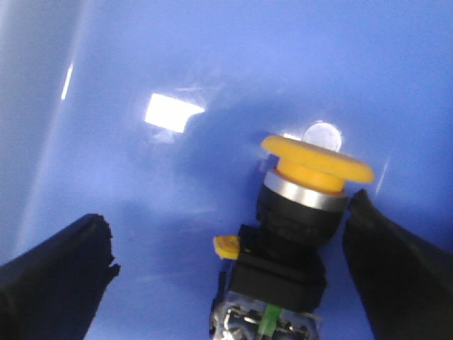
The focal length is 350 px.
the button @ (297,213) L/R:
right
